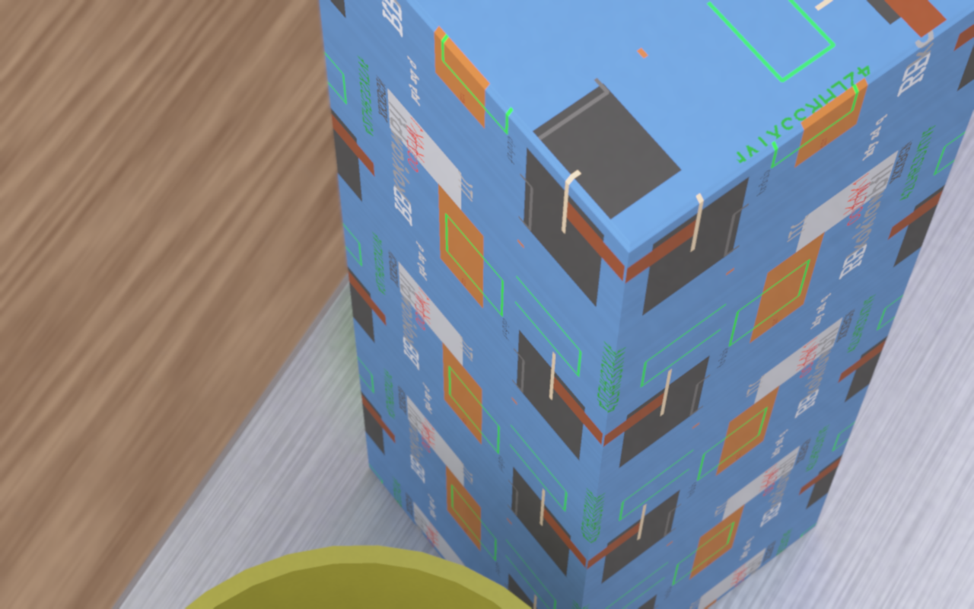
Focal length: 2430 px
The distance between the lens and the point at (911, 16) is three hundred fourteen millimetres.
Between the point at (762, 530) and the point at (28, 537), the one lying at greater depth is the point at (28, 537).
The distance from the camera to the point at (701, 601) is four hundred ninety-three millimetres.
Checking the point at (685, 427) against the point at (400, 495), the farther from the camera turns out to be the point at (400, 495).
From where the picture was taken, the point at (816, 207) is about three hundred thirty-seven millimetres away.
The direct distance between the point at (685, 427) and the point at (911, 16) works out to ninety-one millimetres.
